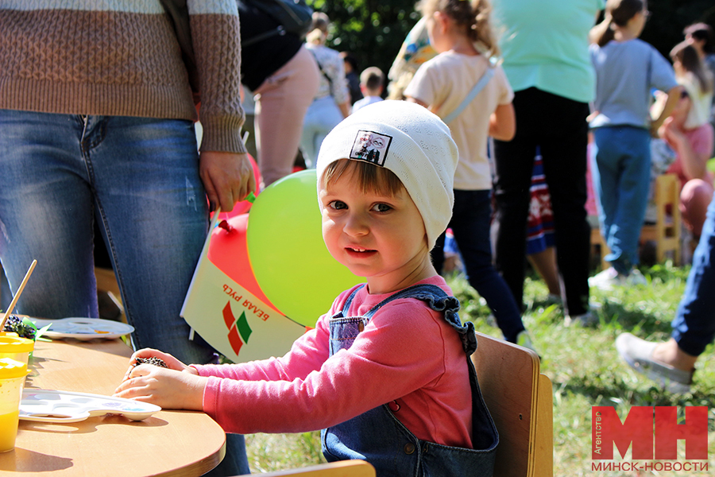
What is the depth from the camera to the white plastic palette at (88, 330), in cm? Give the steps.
Edge pixels: (36, 327), (134, 327)
Real size across the view ≈ 14.0 cm
Size in the image = 134 - 36 = 98 px
Focal length ≈ 1500 px
Depth = focal length * real size / size in the image = 1500 * 14.0 / 98 = 214.3 cm
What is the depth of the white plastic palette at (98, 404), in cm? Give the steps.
Edge pixels: (20, 400), (160, 410)
Real size across the view ≈ 16.9 cm
Size in the image = sqrt((160 - 20)^2 + (410 - 400)^2) = 140 px
Depth = focal length * real size / size in the image = 1500 * 16.9 / 140 = 181.1 cm
